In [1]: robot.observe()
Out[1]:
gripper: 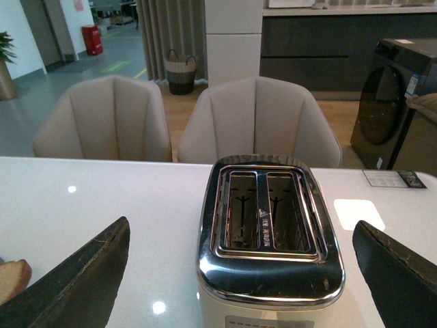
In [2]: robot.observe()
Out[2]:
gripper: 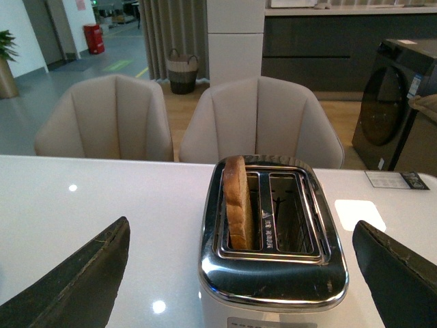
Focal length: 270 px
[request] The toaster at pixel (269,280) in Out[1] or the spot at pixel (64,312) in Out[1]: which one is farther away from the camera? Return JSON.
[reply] {"value": "toaster at pixel (269,280) in Out[1]"}
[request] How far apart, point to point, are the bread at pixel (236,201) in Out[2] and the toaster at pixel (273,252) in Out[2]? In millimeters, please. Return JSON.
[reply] {"value_mm": 66}
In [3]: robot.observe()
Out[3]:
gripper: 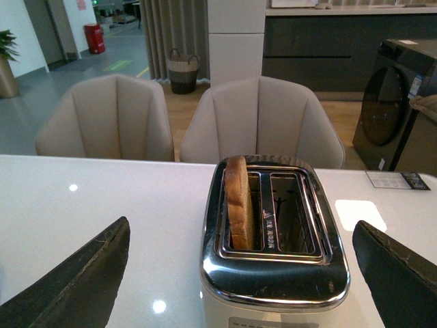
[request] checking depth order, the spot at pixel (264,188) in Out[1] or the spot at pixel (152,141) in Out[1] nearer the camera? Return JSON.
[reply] {"value": "spot at pixel (264,188) in Out[1]"}
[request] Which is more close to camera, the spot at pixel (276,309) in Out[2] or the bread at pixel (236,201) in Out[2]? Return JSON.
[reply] {"value": "spot at pixel (276,309) in Out[2]"}
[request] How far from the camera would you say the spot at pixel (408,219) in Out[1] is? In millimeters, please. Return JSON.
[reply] {"value_mm": 590}
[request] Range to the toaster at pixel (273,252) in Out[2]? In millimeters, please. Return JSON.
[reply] {"value_mm": 280}
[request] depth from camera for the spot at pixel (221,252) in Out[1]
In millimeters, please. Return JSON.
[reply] {"value_mm": 283}
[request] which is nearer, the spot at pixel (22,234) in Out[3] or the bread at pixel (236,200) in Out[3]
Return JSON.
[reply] {"value": "bread at pixel (236,200) in Out[3]"}
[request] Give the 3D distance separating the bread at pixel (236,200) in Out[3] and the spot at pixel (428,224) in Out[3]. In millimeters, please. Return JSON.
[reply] {"value_mm": 516}
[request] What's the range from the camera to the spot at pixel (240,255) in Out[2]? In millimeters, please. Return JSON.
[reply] {"value_mm": 277}
